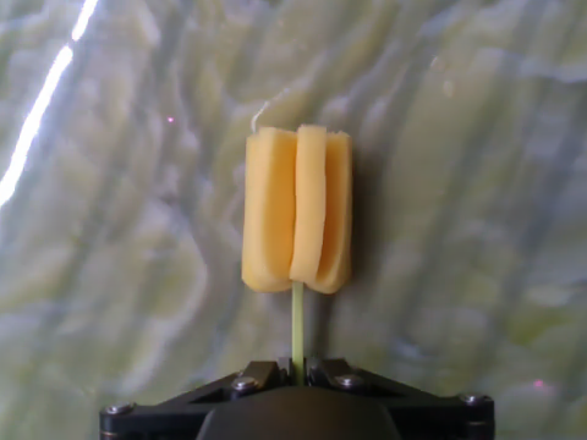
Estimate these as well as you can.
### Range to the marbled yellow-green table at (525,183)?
25.6 cm

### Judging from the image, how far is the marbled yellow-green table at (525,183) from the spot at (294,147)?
12.5 cm

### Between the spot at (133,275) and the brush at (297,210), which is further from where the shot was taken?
The spot at (133,275)

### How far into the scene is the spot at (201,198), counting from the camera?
27.4 cm

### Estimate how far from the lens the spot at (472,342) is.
25.7 cm

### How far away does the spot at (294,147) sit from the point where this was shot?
19.3 cm

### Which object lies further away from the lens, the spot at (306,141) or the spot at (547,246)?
The spot at (547,246)

